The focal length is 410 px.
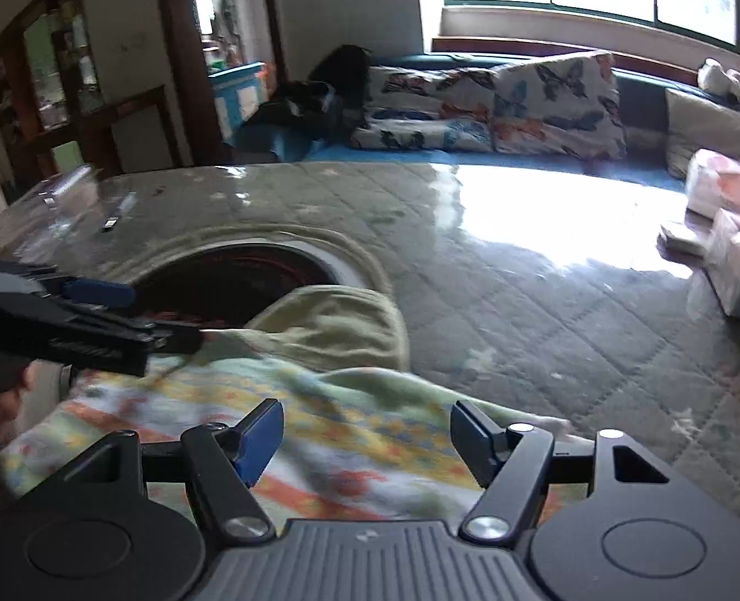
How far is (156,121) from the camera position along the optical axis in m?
2.36

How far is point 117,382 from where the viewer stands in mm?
226

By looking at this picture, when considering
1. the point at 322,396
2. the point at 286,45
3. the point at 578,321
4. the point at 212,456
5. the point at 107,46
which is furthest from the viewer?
the point at 107,46

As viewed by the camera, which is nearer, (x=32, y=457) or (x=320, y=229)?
(x=32, y=457)

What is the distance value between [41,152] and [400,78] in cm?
242.6

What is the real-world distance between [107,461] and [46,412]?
245mm

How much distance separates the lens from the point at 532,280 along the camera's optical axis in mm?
288

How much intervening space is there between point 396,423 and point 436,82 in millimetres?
1765

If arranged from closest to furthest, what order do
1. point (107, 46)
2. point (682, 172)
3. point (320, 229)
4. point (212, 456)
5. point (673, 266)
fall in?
1. point (212, 456)
2. point (673, 266)
3. point (320, 229)
4. point (682, 172)
5. point (107, 46)

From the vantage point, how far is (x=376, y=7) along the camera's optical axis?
1.66m

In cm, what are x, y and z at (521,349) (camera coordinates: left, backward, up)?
(-9.0, -23.4, -2.9)

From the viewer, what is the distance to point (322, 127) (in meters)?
1.47

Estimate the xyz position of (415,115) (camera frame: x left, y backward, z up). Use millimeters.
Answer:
(-200, -1654, 801)

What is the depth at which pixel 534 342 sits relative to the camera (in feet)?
0.78

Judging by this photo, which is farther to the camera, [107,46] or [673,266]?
[107,46]

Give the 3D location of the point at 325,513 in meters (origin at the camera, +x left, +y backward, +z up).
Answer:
(0.017, -0.146, -0.084)

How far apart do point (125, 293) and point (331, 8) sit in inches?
81.33

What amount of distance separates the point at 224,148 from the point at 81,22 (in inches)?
73.18

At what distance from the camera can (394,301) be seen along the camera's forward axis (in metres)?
0.28

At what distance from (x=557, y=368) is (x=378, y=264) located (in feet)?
0.52

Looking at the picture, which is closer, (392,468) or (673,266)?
(392,468)

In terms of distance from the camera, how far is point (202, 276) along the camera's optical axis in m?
0.35

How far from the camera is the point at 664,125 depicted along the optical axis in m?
1.38
